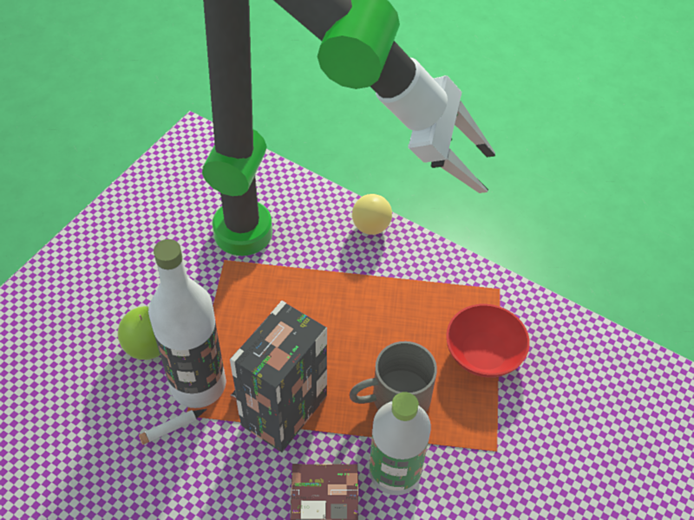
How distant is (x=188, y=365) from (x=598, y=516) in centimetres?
54.7

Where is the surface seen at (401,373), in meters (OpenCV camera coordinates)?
(0.075, 0.156, 1.250)

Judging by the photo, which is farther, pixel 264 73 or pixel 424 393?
pixel 264 73

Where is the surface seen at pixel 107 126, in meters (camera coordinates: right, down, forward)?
(-0.734, -0.407, 2.775)

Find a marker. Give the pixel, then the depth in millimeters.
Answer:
(170,425), 1185 millimeters

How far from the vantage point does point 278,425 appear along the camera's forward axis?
111.8 centimetres

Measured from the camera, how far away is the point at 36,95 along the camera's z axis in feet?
9.351

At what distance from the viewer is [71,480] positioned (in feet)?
3.787

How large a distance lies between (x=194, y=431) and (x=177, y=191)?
42.2 cm

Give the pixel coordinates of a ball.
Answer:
(371, 214)

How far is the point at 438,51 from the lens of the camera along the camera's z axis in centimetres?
301.1

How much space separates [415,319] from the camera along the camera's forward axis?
1.308 m

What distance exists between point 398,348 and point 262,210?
328 mm

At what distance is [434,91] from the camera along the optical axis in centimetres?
100.0

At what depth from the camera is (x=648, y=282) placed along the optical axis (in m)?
2.462

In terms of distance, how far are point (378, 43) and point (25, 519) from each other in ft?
2.366

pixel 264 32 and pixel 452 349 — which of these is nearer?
pixel 452 349

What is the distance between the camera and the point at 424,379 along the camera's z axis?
1238mm

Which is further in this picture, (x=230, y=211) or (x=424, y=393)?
(x=230, y=211)
